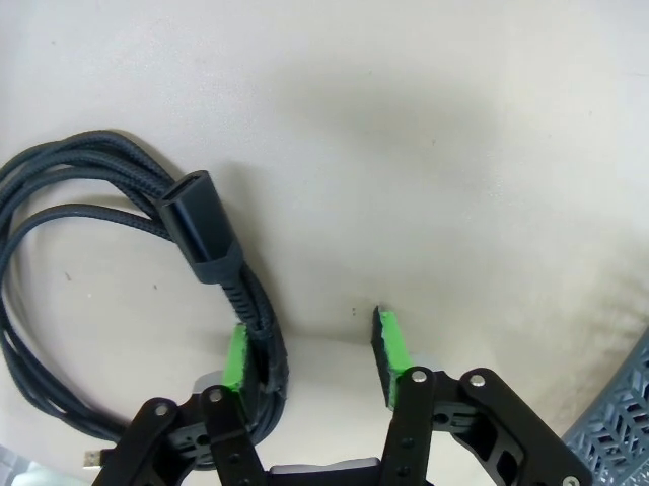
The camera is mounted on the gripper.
- measured depth of the chunky plug: 100 mm
- gripper opening for the chunky plug: 17 mm
